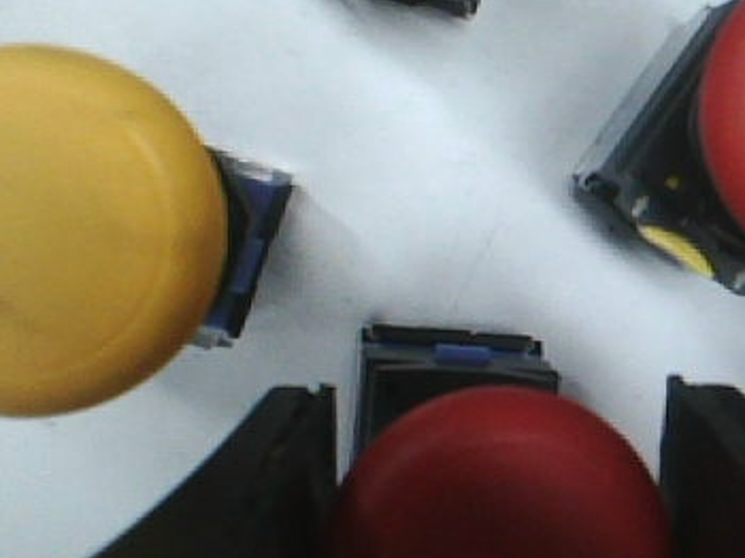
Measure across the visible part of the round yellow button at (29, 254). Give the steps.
True span ≈ 3.7 cm
Edge pixels: (29, 47), (29, 414)
Apparent span = 414 - 47 = 367 px
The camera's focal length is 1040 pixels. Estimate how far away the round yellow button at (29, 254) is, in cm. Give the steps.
Depth = focal length * true span / apparent span = 1040 * 3.7 / 367 = 10.5 cm
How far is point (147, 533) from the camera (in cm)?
8.5
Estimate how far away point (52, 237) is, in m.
0.105
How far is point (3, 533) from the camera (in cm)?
17.6
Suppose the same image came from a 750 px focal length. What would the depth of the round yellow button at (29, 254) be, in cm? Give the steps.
Depth = focal length * true span / apparent span = 750 * 3.7 / 367 = 7.6 cm
